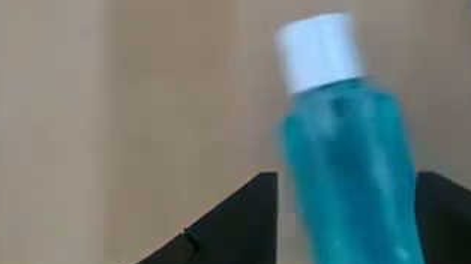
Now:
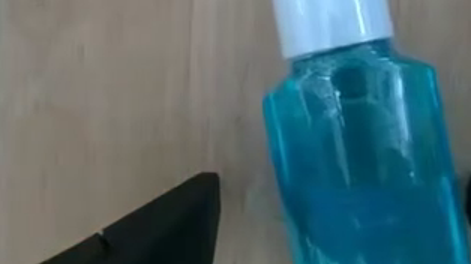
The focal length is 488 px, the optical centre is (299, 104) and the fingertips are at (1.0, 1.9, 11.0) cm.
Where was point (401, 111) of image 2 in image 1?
[367, 125]
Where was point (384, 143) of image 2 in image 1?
[358, 147]
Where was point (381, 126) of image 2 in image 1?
[355, 136]
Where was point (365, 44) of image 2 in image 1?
[344, 81]
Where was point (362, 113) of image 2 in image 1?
[345, 131]
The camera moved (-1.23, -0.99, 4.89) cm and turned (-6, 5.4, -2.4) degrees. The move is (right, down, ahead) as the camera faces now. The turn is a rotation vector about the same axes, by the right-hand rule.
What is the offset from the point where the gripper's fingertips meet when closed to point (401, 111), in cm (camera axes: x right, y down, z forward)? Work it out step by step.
Same point in image 1: (367, 125)
Lens distortion: small
Without the rotation = (367, 125) rotated by (6, -5.4, 2.4) degrees = (321, 76)
Shift in x = 321 - 401 = -80 px
Pixels from centre = 321 - 299 = 22 px
Depth = (focal length × move right - pixels from centre × move ahead) / shift = (488 × (-1.23) - 22 × 4.89) / (-80) = (-600.24 - 107.58) / (-80) = -707.82 / (-80) = 8.8 cm
Right of the camera = (x - centre x) × depth / focal length = (401 - 299) × 8.8 / 488 = 1.8 cm
Down from the camera = (y - centre y) × depth / focal length = (111 - 104) × 8.8 / 488 = 0.1 cm
From the fingertips = (right, down, depth) - fingertips = (1.8, 0.1, 8.8) - (1.0, 1.9, 11.0) = (0.8, -1.8, -2.2) cm
Between the fingers? no
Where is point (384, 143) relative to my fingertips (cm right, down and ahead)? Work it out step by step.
Same point in image 1: (358, 147)
Lens distortion: small
Without the rotation = (358, 147) rotated by (6, -5.4, 2.4) degrees = (311, 97)
Shift in x = 311 - 384 = -73 px
Pixels from centre = 311 - 299 = 12 px
Depth = (focal length × move right - pixels from centre × move ahead) / shift = (488 × (-1.23) - 12 × 4.89) / (-73) = (-600.24 - 58.68) / (-73) = -658.92 / (-73) = 9.0 cm
Right of the camera = (x - centre x) × depth / focal length = (384 - 299) × 9.0 / 488 = 1.6 cm
Down from the camera = (y - centre y) × depth / focal length = (143 - 104) × 9.0 / 488 = 0.7 cm
From the fingertips = (right, down, depth) - fingertips = (1.6, 0.7, 9.0) - (1.0, 1.9, 11.0) = (0.6, -1.2, -2.0) cm
Between the fingers? maybe
